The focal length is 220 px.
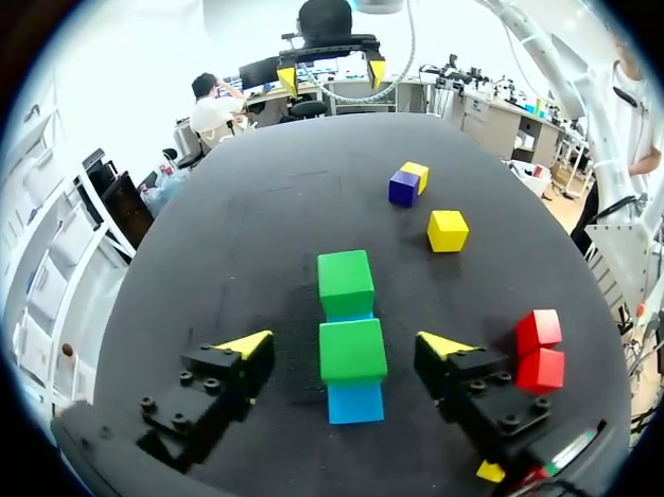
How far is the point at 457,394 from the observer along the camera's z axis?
0.187 ft

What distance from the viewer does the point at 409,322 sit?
0.162 metres

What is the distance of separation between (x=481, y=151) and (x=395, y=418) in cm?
50.5

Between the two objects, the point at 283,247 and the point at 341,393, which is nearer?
the point at 341,393

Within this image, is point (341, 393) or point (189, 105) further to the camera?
point (189, 105)

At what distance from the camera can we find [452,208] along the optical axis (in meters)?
0.251

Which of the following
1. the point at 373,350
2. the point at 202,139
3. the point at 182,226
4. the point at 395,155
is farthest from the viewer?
the point at 202,139

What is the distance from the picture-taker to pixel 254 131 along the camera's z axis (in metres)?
0.575

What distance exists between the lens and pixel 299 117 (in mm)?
1753

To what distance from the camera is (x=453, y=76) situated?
1354mm

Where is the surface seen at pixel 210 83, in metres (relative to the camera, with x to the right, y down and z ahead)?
(-1.004, -1.340, 1.234)

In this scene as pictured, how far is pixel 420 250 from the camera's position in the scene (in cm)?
21.0

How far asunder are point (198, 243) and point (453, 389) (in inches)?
11.80

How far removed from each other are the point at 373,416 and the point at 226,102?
83.22 inches

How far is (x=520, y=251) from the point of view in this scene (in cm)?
19.1

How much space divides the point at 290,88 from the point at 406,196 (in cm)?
18.4

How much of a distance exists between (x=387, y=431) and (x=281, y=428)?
0.073 m

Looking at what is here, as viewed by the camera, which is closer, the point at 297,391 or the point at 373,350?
the point at 373,350

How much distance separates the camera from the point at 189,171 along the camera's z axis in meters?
1.687

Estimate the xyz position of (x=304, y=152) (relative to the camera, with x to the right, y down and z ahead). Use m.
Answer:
(-0.053, -0.186, 0.400)

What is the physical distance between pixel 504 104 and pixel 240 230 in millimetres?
2227

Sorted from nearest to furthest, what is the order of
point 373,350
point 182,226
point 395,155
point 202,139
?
point 373,350, point 182,226, point 395,155, point 202,139

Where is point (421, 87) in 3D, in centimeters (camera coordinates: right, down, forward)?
(104.7, -196.0, 201.6)
